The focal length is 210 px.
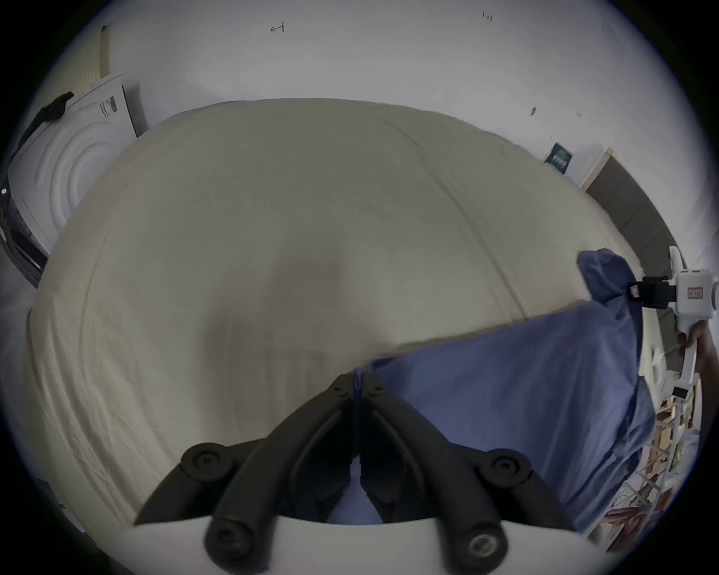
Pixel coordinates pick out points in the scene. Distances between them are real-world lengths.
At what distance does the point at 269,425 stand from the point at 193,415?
54 mm

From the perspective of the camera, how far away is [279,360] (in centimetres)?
12.0

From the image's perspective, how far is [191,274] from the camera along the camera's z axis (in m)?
0.14

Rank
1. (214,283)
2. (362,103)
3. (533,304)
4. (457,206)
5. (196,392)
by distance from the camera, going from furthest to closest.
(362,103), (457,206), (533,304), (214,283), (196,392)

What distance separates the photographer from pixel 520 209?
255 mm

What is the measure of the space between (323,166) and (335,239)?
0.394 feet

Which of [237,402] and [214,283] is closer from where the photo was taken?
[237,402]

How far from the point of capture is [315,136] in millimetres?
271

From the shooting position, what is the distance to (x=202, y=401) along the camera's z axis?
0.10m

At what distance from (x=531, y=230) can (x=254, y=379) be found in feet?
1.18

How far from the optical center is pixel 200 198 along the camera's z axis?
17.8 centimetres

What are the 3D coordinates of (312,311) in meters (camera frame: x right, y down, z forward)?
(-0.031, 0.015, 0.138)

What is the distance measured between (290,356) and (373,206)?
152 mm

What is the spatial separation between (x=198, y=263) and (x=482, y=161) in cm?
47.6

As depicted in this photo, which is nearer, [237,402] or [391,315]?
[237,402]

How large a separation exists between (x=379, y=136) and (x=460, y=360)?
346mm

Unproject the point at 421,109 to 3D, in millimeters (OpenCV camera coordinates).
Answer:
(209, -607, 535)

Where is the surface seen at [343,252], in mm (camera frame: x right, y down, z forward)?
(-13, -28, 164)

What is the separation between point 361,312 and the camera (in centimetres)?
14.2

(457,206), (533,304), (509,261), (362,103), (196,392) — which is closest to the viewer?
(196,392)

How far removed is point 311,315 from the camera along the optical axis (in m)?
0.14

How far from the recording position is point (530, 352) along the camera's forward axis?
141 mm

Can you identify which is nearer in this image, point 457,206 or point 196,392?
point 196,392
